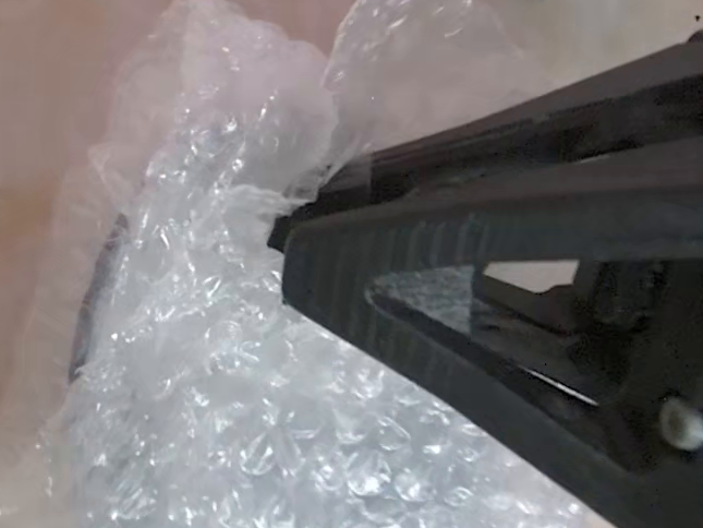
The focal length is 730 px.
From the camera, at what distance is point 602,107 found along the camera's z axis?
0.146 meters

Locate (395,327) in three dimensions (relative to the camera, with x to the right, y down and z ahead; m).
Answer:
(0.006, 0.010, 0.138)

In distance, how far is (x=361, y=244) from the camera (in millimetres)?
134

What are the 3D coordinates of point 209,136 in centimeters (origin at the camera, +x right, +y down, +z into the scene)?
(-2.7, -2.3, 13.7)

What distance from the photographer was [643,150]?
131 millimetres

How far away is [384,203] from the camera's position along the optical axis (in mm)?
135

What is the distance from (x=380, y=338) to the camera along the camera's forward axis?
139mm

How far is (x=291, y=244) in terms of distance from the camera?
13.6 centimetres

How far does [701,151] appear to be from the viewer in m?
0.128

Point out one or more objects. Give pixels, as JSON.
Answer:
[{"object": "bowl", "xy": [89, 299]}]

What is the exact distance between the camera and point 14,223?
168 millimetres
